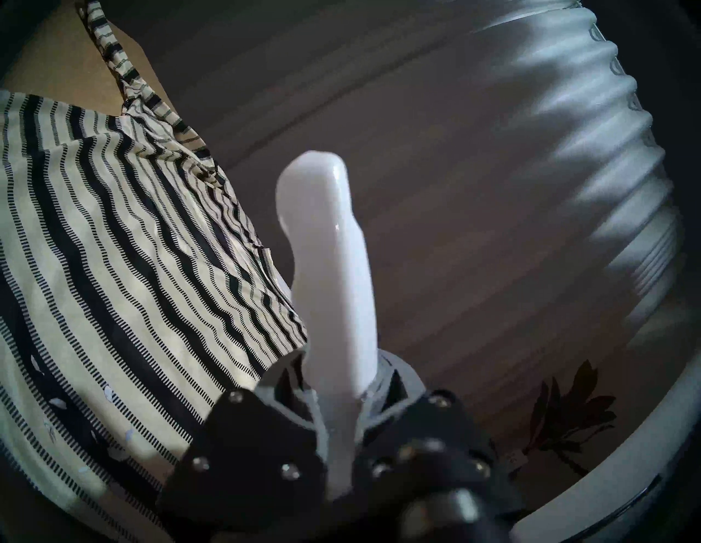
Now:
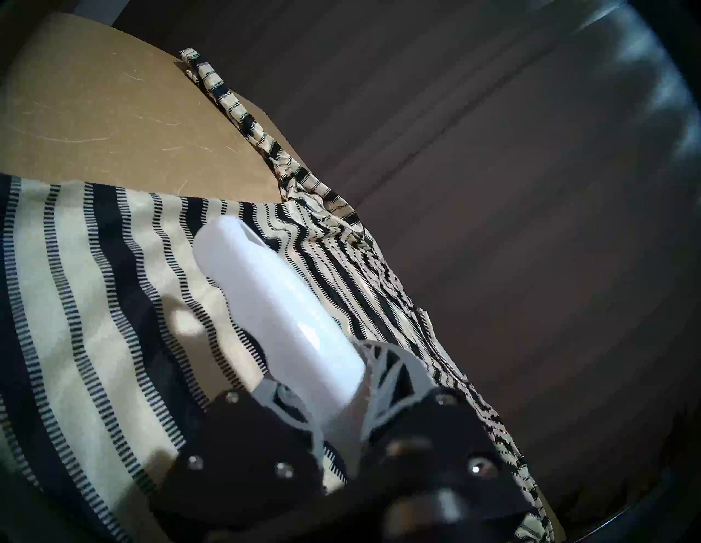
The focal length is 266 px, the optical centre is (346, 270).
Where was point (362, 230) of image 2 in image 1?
[213, 166]
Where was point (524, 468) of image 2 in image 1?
hidden
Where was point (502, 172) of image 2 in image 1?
[378, 149]
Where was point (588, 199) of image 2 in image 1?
[450, 183]
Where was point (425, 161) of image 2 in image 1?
[309, 126]
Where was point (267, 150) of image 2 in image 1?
[122, 74]
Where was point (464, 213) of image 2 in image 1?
hidden
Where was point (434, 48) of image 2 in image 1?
[334, 19]
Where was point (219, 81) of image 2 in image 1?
[101, 16]
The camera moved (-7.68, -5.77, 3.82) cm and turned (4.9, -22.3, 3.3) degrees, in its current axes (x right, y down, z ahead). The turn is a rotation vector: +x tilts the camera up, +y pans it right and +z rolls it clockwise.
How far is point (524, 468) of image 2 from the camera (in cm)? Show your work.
In image 1: hidden, so can't triangulate
Depth ≈ 33.7 cm
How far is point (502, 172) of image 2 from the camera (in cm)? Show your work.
In image 1: (378, 149)
Lens distortion: too large to triangulate
Depth ≈ 90.1 cm
